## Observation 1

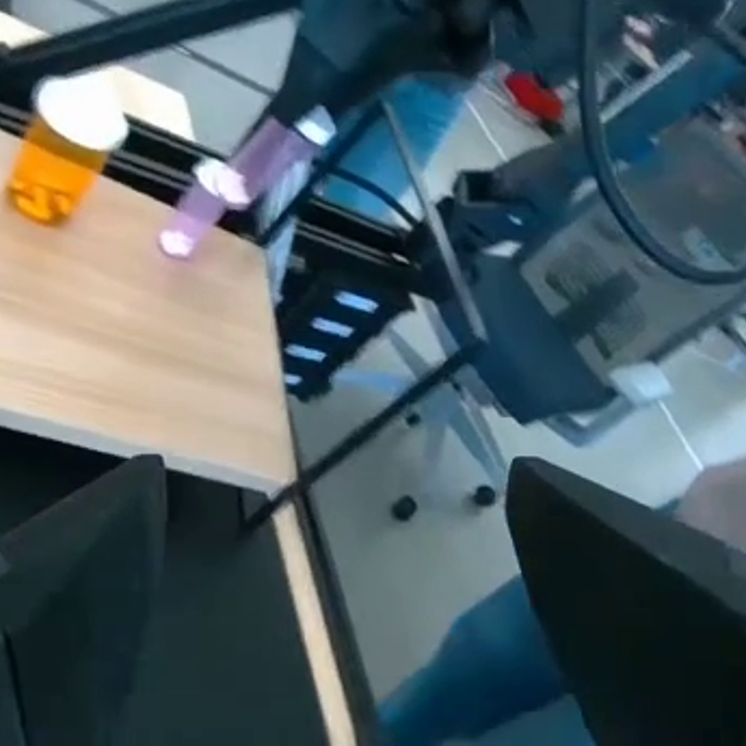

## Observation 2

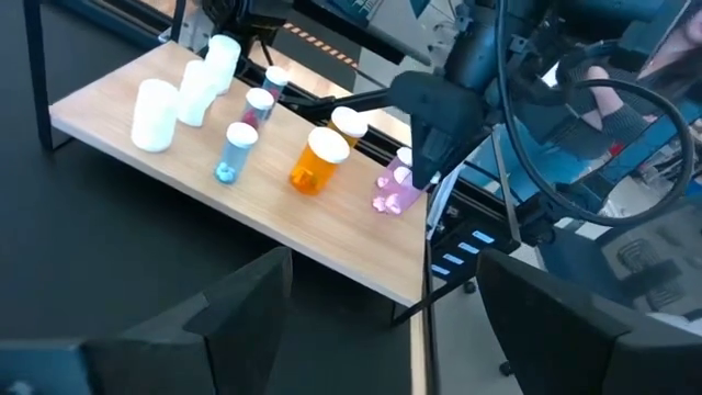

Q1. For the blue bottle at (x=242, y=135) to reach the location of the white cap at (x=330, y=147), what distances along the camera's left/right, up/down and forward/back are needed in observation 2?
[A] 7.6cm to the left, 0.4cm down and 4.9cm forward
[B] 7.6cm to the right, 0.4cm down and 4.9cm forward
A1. [B] 7.6cm to the right, 0.4cm down and 4.9cm forward

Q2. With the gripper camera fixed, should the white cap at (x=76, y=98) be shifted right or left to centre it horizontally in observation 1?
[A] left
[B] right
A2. [B] right

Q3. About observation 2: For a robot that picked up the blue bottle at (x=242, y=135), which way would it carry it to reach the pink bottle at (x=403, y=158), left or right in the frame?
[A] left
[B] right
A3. [B] right

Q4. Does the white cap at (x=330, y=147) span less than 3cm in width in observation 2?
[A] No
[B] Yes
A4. [A] No

